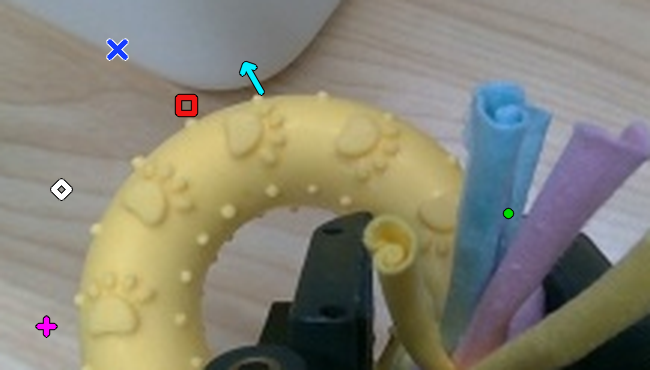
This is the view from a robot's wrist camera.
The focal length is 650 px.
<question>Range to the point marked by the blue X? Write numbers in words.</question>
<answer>Twenty centimetres</answer>
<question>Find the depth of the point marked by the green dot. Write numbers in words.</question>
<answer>Seven centimetres</answer>
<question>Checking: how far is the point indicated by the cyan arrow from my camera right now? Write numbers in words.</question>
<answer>Nineteen centimetres</answer>
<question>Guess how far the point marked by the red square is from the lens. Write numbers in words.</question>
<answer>Twenty-one centimetres</answer>
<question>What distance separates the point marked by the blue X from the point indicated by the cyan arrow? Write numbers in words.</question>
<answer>Four centimetres</answer>
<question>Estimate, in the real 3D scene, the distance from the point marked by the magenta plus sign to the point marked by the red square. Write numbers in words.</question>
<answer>Eight centimetres</answer>
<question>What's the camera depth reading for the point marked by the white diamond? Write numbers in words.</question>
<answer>Twenty centimetres</answer>
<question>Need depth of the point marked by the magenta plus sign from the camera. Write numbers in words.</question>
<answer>Nineteen centimetres</answer>
